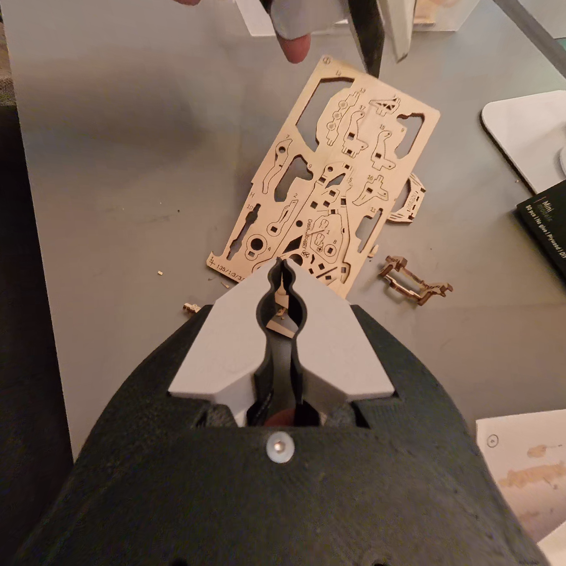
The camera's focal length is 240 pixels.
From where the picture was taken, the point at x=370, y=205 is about 149 millimetres away.
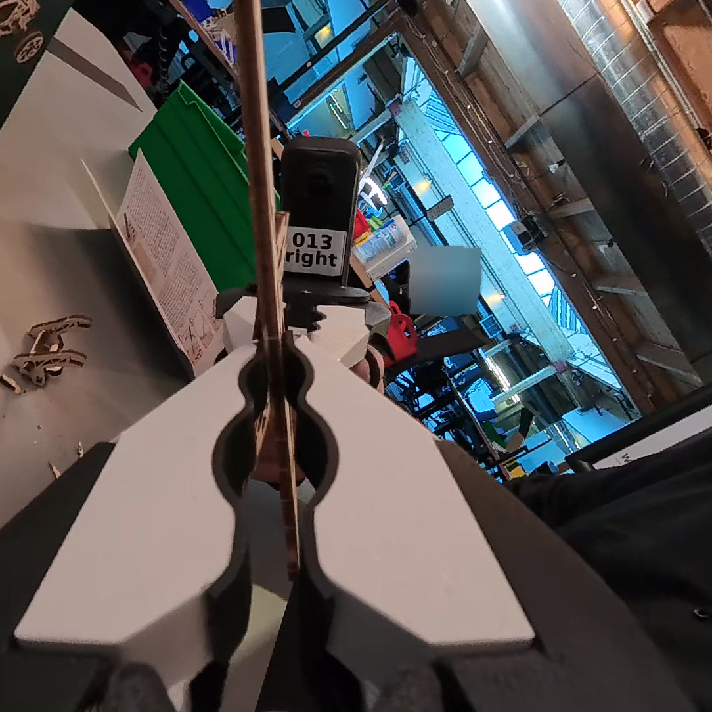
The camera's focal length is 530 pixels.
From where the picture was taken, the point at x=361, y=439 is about 96 millimetres away.
